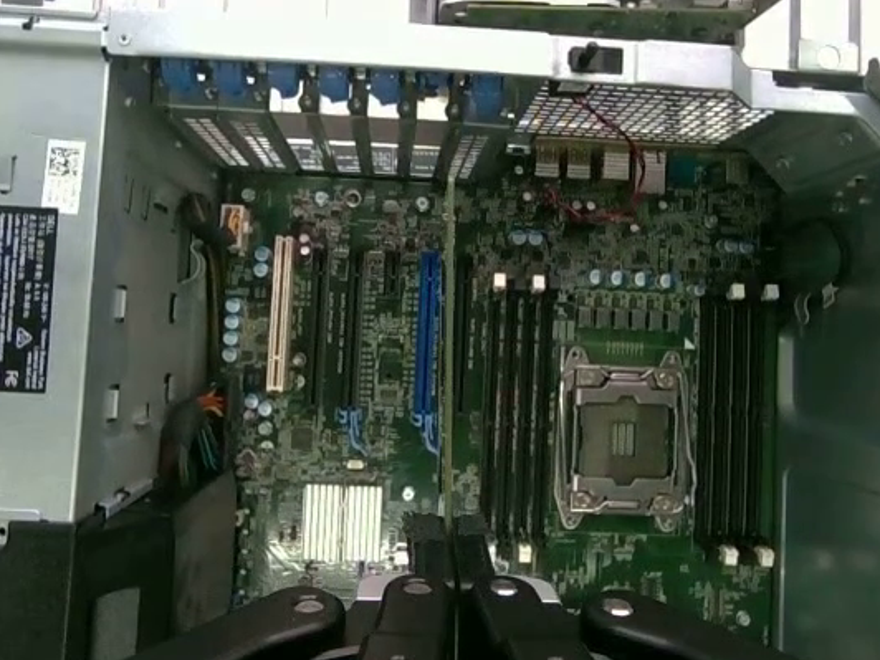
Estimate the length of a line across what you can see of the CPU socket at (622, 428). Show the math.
True size ≈ 8.2 cm
Edge pixels: (621, 512), (624, 367)
Size in the image = √((624 − 621)² + (512 − 367)²) = 145 px
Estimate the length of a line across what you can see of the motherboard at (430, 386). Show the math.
True size ≈ 30.7 cm
Edge pixels: (232, 383), (770, 393)
Size in the image = √((770 − 232)² + (393 − 383)²) = 538 px
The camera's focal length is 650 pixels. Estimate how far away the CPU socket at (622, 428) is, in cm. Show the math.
Distance = focal length × true size / size in the image = 650 × 8.2 / 145 = 36.8 cm
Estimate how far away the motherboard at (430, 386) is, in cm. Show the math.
Distance = focal length × true size / size in the image = 650 × 30.7 / 538 = 37.1 cm
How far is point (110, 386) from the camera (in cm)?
24.5
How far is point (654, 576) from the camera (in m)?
0.37
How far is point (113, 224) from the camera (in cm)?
24.1
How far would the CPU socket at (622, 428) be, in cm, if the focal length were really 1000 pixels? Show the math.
Distance = focal length × true size / size in the image = 1000 × 8.2 / 145 = 56.6 cm
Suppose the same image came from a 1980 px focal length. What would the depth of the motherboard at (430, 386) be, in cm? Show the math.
Distance = focal length × true size / size in the image = 1980 × 30.7 / 538 = 113.0 cm
